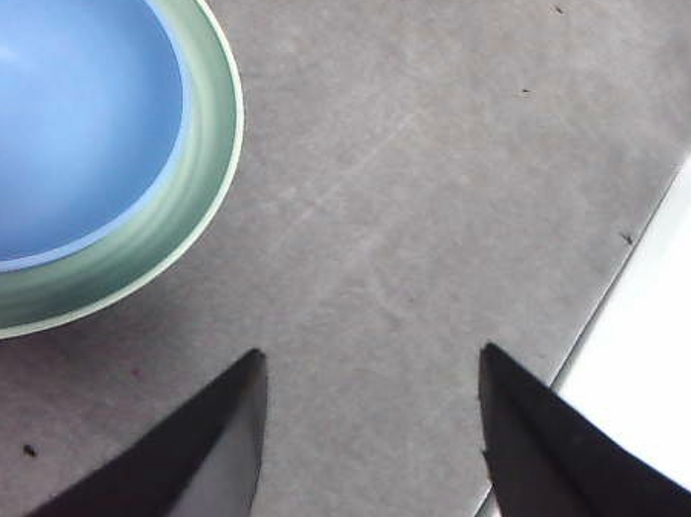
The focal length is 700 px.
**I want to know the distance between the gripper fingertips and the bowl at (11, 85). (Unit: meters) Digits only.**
0.231

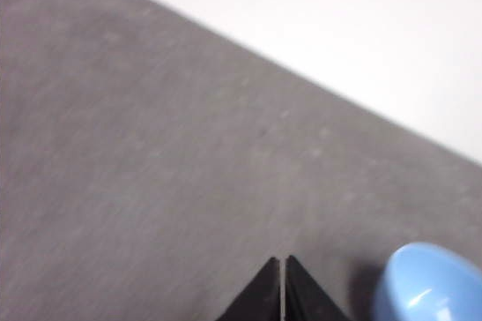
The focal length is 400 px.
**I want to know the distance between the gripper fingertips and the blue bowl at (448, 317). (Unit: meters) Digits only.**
0.282

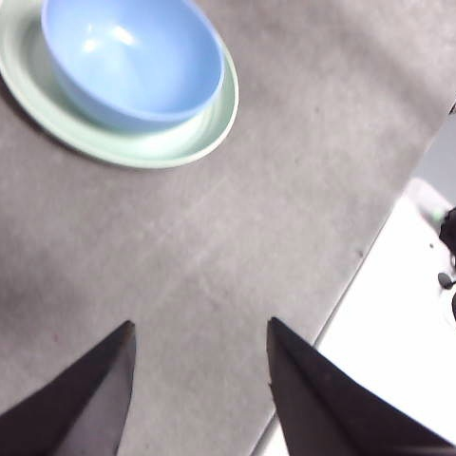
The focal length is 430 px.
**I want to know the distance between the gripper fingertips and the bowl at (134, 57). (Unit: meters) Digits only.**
0.320

